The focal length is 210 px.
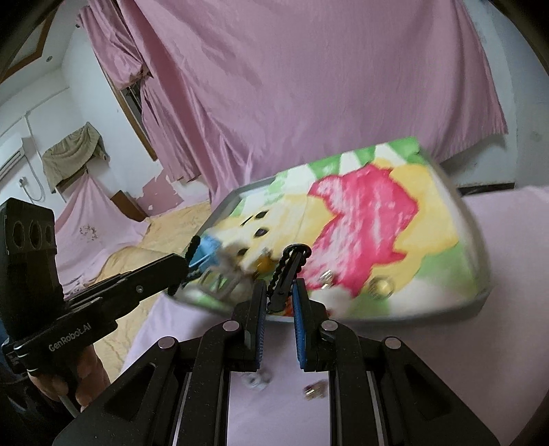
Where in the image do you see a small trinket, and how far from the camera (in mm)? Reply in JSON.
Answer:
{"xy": [312, 389], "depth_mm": 117}

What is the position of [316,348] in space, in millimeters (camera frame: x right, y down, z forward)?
(15, 45, 71)

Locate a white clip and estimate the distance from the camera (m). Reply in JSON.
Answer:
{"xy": [256, 381], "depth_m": 0.142}

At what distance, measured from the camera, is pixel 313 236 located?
24.5cm

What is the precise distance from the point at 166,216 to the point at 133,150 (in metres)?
0.740

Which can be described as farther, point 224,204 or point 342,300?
point 224,204

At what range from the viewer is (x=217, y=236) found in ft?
1.134

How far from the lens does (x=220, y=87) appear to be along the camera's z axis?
782 millimetres

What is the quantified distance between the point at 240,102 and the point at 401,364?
100.4cm

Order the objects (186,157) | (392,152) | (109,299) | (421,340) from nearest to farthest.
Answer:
1. (109,299)
2. (421,340)
3. (392,152)
4. (186,157)

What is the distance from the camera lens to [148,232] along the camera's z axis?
1.814 meters

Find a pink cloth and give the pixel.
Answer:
(508, 343)

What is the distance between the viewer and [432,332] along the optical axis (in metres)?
0.107

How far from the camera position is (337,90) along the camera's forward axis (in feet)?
2.259

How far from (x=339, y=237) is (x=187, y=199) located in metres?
1.719

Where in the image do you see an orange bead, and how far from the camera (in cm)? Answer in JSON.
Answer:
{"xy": [264, 264], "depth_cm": 21.5}

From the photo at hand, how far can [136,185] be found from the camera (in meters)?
1.904

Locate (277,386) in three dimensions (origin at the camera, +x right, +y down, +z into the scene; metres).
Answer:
(0.001, 0.121, 0.132)

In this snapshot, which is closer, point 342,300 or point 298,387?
point 298,387

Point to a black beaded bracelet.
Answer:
(290, 271)

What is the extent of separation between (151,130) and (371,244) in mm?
1710

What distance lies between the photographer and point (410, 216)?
0.637 ft
